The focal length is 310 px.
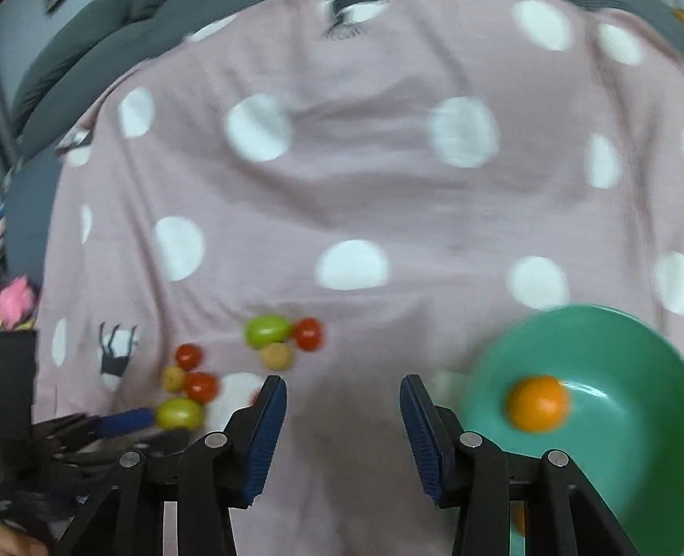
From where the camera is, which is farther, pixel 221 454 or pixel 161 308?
pixel 161 308

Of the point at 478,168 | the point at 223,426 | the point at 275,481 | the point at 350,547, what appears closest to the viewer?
the point at 350,547

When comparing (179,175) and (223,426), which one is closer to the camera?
(223,426)

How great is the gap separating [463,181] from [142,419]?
13.86 inches

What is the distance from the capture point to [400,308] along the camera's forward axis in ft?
0.823

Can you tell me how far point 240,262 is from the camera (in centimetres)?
30.4

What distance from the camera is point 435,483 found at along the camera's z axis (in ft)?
0.198

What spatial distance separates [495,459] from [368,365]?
0.171m

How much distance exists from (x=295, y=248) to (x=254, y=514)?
0.250 meters

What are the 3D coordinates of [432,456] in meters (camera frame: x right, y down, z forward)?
(0.024, 0.046, 0.067)

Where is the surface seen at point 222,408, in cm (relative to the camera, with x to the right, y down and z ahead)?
(-10.2, 10.8, 22.7)

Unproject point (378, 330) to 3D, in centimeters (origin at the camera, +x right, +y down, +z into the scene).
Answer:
(3.0, 4.3, 24.7)

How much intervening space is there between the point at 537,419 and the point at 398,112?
282mm

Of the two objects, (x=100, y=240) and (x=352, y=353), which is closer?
(x=352, y=353)

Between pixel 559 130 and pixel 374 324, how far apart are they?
0.297 metres

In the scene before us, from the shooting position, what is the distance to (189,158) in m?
0.306

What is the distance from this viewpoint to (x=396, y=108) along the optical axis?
0.257m

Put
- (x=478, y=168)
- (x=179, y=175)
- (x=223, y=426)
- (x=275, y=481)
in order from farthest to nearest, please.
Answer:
(x=179, y=175)
(x=478, y=168)
(x=223, y=426)
(x=275, y=481)

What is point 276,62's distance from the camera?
251mm

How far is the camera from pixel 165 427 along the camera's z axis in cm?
18.0

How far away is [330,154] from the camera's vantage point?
0.285 meters

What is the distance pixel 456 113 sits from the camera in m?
0.252
